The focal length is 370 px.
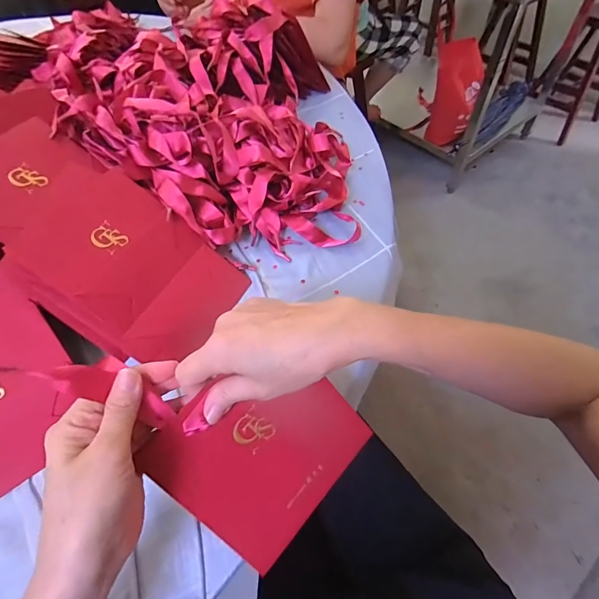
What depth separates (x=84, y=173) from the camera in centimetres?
40.3

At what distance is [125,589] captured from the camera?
273 millimetres

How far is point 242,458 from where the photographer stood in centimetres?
28.1

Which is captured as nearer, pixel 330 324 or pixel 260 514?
pixel 330 324

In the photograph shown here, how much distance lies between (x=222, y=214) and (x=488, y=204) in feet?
6.11

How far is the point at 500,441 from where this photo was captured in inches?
41.25

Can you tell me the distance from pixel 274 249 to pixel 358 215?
12.7 centimetres

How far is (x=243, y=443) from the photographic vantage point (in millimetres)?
281

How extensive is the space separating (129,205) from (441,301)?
4.472 ft

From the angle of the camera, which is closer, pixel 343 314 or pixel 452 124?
pixel 343 314

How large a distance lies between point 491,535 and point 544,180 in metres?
1.58

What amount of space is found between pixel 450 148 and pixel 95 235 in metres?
1.65

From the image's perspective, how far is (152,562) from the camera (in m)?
0.28

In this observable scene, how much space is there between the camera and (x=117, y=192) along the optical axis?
0.40 metres

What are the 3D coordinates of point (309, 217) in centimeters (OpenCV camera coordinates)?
(1.3, -10.8, 48.4)

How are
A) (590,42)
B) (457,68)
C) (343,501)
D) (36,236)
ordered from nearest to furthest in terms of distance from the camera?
1. (36,236)
2. (343,501)
3. (457,68)
4. (590,42)

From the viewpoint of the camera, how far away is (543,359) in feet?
0.85

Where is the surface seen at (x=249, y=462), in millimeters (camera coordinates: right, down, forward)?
(-38, 126, 283)

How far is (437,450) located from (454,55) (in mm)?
1482

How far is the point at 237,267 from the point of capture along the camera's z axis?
42.7cm

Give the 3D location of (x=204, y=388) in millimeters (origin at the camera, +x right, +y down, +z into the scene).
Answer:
(-68, 64, 264)

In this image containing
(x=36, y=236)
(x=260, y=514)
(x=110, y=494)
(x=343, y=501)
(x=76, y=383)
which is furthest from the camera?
(x=343, y=501)

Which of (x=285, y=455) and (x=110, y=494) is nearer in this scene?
(x=110, y=494)
